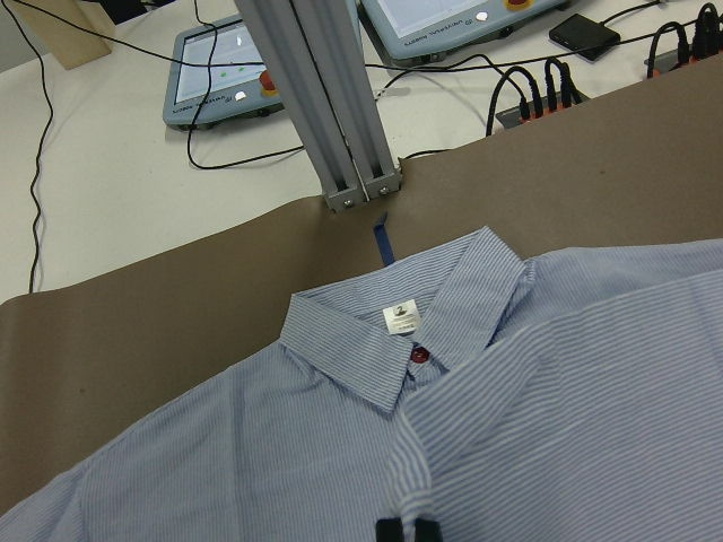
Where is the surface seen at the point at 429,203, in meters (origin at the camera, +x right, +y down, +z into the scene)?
(0.057, -0.056, 0.446)

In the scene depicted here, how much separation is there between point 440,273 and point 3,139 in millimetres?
847

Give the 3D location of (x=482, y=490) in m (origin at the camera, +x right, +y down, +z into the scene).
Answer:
(0.059, 0.109, 0.257)

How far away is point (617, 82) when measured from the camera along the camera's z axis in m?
0.601

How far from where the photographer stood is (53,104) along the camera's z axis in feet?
2.941

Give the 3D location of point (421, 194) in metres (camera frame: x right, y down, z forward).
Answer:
(0.051, -0.065, 0.452)

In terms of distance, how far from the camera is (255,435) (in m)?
0.376

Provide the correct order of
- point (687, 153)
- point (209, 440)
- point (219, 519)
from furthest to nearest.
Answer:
point (687, 153) → point (209, 440) → point (219, 519)

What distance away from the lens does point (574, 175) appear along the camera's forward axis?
0.425m

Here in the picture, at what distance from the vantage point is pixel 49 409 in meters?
0.433

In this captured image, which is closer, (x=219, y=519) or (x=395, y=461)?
(x=395, y=461)

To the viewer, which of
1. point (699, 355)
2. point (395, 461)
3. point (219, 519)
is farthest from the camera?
point (219, 519)

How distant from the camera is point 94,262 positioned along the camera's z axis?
666 mm

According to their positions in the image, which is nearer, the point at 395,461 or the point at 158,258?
the point at 395,461

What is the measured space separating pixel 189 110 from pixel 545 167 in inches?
20.21

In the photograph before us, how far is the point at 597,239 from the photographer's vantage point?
390mm

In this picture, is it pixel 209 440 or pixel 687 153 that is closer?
pixel 209 440

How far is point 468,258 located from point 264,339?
6.77 inches

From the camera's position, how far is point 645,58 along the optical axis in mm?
611

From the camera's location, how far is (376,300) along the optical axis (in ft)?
1.343

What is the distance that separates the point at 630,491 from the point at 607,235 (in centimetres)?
18.7

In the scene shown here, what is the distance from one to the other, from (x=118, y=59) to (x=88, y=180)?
0.960ft

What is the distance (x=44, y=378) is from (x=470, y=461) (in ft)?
1.251
